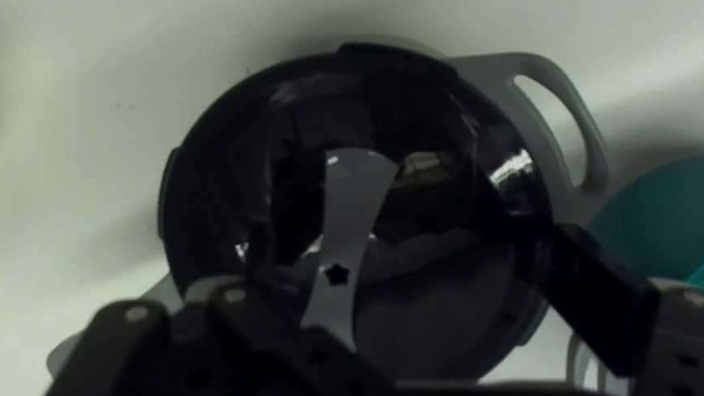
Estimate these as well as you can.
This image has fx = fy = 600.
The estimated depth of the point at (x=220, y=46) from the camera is 9.3 in.
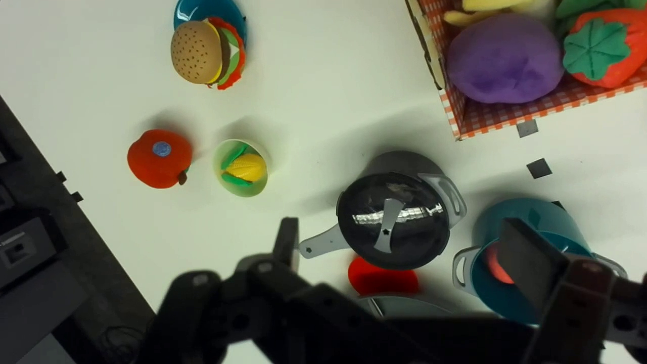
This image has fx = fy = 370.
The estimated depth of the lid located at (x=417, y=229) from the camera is 14.2 in.
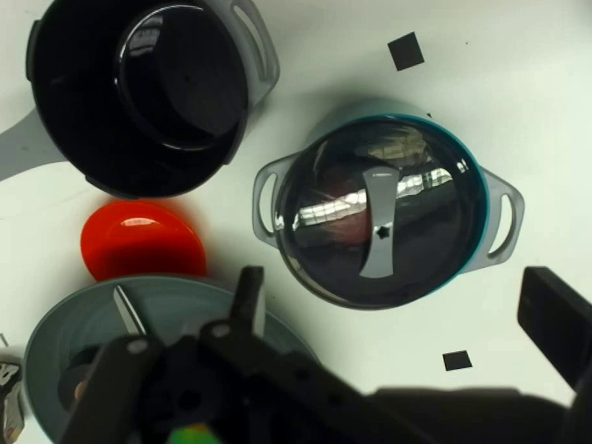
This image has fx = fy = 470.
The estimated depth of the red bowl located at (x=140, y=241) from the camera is 14.0 in.
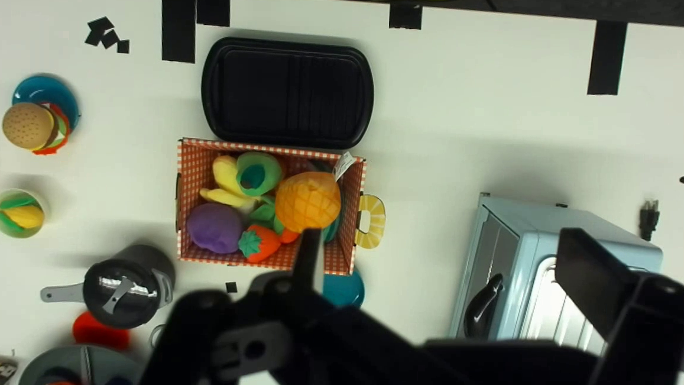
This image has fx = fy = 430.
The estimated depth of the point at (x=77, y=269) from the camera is 29.2 in.
